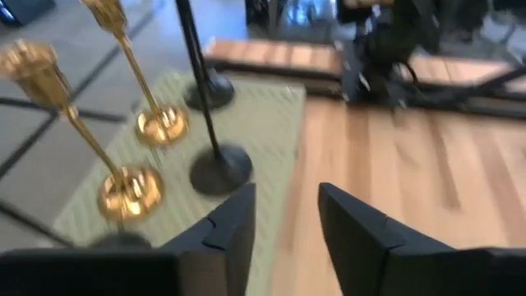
the bench-top gold holder at column 130, row 191 camera range: 10.3 inches
L/R of the bench-top gold holder at column 130, row 191 w.r.t. gripper: left
shift to point the fingers at the black holder at column 218, row 85: left 2.9 inches and up 0.6 inches
the black holder at column 218, row 85 offset from the fingertips along pointing direction: 10.4 inches
